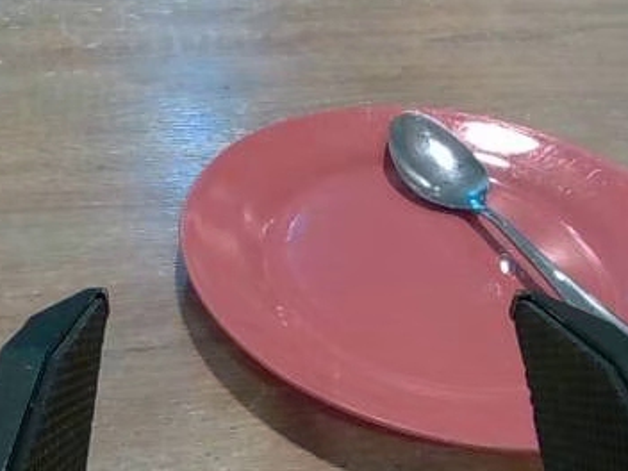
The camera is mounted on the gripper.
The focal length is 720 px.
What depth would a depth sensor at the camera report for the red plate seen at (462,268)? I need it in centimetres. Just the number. 27.6
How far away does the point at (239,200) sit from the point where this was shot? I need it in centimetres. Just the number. 28.2
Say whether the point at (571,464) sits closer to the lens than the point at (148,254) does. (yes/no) yes
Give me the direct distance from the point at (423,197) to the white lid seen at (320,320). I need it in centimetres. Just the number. not found
